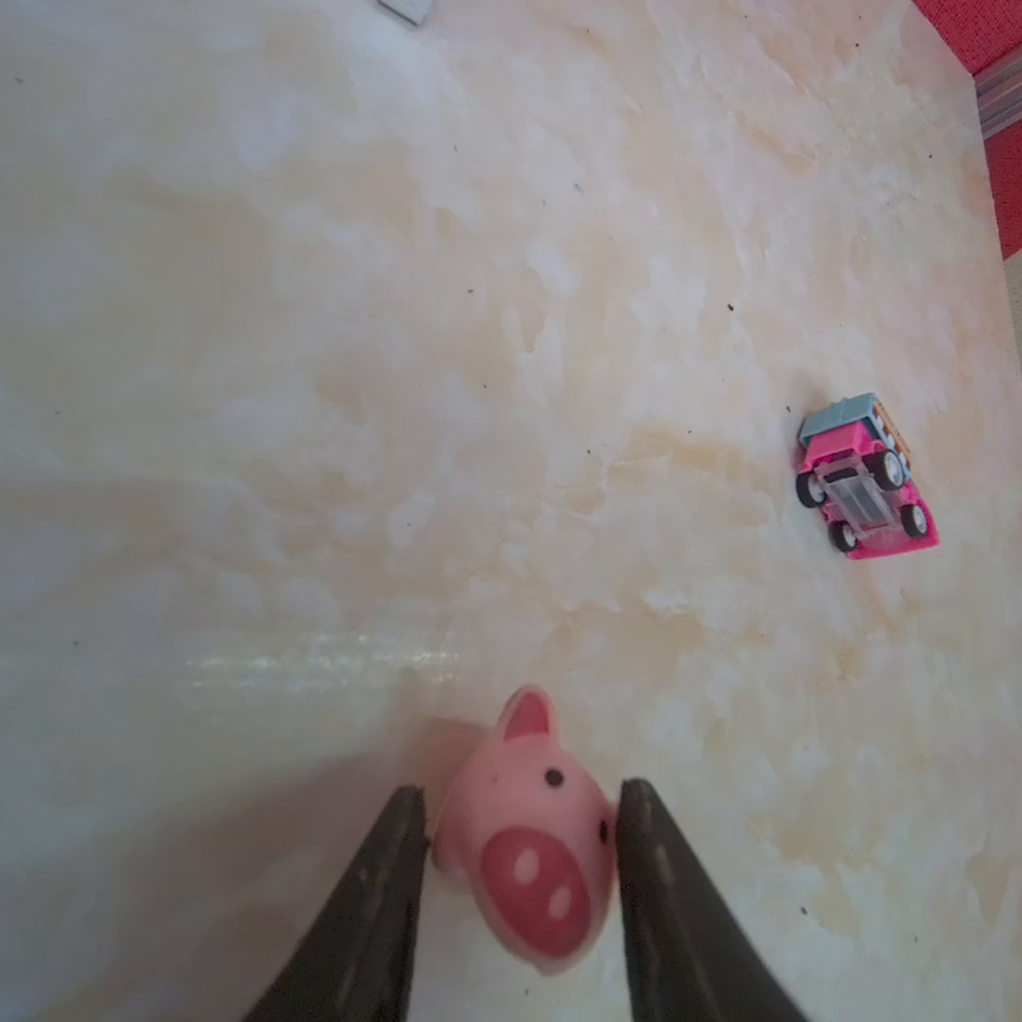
> Ignoring how they appear in the image, which is smaller: the pink truck or the pink pig?
pink pig
> Look at the pink truck. Is the pink pig farther from the camera than that, or closer?
closer
> Which side of the image would the pink pig move toward on its way to the pink truck, the left or the right?
right
> Taking the pink truck as the starting point, is the pink pig up or down in the frame?
down
